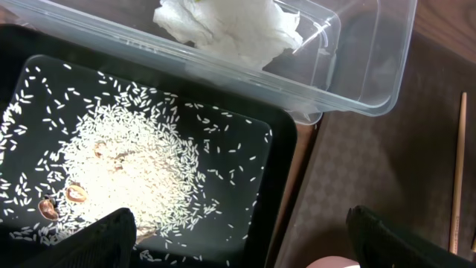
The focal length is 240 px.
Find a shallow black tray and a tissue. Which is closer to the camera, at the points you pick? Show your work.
Shallow black tray: at (25, 44), depth: about 20.6 cm
Tissue: at (242, 30), depth: about 23.5 cm
Comparison: 20.6 < 23.5
Closer: shallow black tray
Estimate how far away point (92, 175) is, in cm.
22.8
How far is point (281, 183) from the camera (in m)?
0.245
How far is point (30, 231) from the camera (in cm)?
21.6
